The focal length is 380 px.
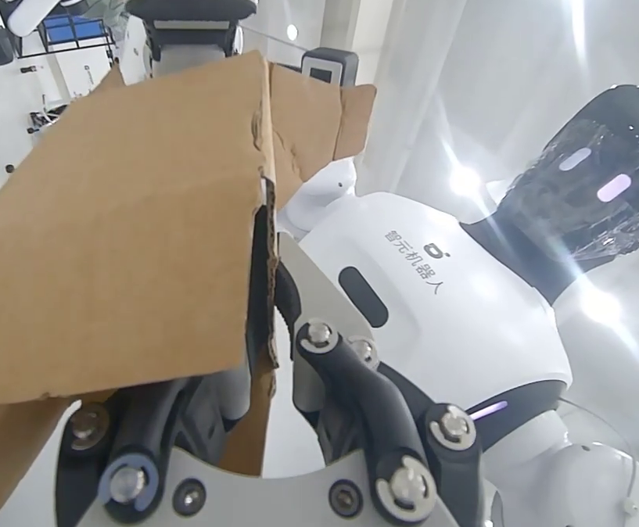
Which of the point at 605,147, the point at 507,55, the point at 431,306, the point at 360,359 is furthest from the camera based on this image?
the point at 507,55

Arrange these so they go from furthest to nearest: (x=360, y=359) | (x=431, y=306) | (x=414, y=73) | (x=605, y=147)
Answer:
(x=414, y=73), (x=605, y=147), (x=431, y=306), (x=360, y=359)

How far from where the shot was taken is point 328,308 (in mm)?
99

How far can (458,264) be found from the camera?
378 mm

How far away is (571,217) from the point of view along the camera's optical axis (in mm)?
439

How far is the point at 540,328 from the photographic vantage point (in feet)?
1.27

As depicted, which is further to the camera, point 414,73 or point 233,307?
point 414,73

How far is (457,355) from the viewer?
1.094ft

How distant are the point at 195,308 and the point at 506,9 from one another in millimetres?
5193

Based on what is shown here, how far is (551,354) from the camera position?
376mm

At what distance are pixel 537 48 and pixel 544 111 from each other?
65.2 centimetres

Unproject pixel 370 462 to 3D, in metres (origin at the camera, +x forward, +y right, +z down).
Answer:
(0.067, 0.008, 0.034)

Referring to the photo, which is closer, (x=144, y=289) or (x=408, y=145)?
(x=144, y=289)

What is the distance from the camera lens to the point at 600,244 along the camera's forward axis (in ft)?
1.45

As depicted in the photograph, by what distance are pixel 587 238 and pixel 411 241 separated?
21.3 cm

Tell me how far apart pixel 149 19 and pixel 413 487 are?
0.22 m

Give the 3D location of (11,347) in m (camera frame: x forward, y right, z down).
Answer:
(0.068, -0.062, 0.018)

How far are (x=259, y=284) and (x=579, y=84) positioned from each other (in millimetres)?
4809

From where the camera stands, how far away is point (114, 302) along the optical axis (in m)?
0.07

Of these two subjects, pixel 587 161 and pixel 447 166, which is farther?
pixel 447 166

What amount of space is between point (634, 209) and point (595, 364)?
4.44 m

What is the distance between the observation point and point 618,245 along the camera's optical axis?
0.44 m

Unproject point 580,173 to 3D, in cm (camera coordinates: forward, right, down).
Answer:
(43.9, 28.9, -10.0)
